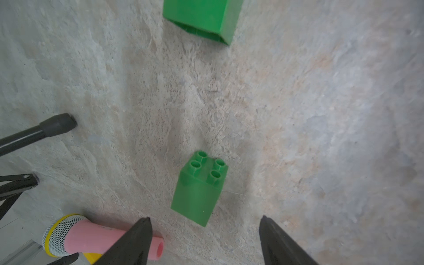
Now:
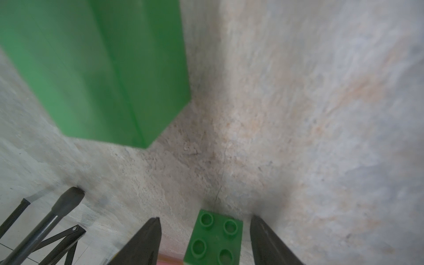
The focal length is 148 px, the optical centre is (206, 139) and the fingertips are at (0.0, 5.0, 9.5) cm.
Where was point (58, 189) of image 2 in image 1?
[41, 118]
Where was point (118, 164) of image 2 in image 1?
[140, 93]
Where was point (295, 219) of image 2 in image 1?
[268, 163]
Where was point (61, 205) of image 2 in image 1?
[55, 121]
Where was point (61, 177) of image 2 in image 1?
[58, 102]
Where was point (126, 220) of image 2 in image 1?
[106, 168]
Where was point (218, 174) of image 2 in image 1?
[225, 113]
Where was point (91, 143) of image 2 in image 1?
[125, 67]
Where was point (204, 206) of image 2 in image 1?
[201, 147]
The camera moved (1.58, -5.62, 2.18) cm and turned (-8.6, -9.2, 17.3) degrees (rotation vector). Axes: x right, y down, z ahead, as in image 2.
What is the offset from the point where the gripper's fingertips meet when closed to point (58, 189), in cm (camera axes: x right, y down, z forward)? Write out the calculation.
In image 1: (41, 118)
Lens distortion: small, but non-square pixels can throw off triangulation
Depth: about 19.2 cm
Right of the camera: about -19.1 cm
Down from the camera: about 6.0 cm
From the fingertips = (right, down, depth) - fingertips = (-19.1, 6.0, 19.2) - (0.0, 5.0, 9.5) = (-19.1, 1.0, 9.7) cm
Would closing now pinch that exact spot? no
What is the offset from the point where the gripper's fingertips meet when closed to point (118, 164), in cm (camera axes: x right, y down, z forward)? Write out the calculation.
In image 1: (140, 93)
Lens distortion: small
Corrected for the turn = (140, 93) rotated by (8.6, 9.2, -17.3) degrees = (151, 90)
Disparity in y = 90 - 164 = -74 px
Pixels from centre = 90 - 139 = -49 px
Depth = (focal length * move down - pixels from centre * move ahead) / disparity = (148 * (-5.62) - (-49) * 2.18) / (-74) = (-831.76 - (-106.82)) / (-74) = -724.94 / (-74) = 9.8 cm
Right of the camera = (x - centre x) * depth / focal length = (118 - 206) * 9.8 / 148 = -5.8 cm
Down from the camera = (y - centre y) * depth / focal length = (164 - 139) * 9.8 / 148 = 1.7 cm
From the fingertips = (right, down, depth) - fingertips = (-5.8, 1.7, 9.8) - (0.0, 5.0, 9.5) = (-5.8, -3.3, 0.3) cm
Would closing now pinch that exact spot? no
